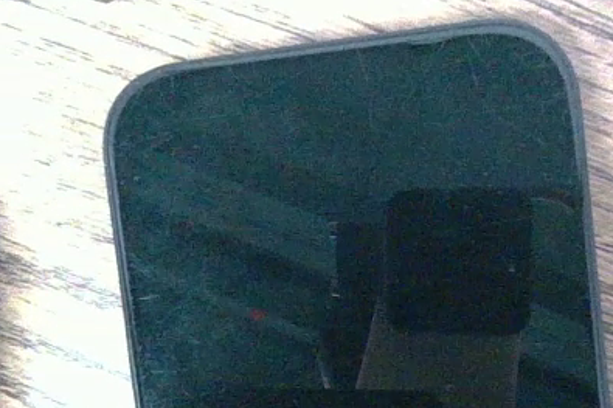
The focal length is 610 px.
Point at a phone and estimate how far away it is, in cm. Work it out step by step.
Position in the image: (353, 230)
Edge pixels: (133, 384), (600, 340)
Size in the image = √((600 − 133)² + (384 − 340)²) = 469 px
Real size ≈ 7.2 cm
Distance from the camera = focal length × real size ÷ size in the image = 610 × 7.2 ÷ 469 = 9.4 cm
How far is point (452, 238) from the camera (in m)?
0.09
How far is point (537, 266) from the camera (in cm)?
8.9
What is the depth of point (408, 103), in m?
0.09
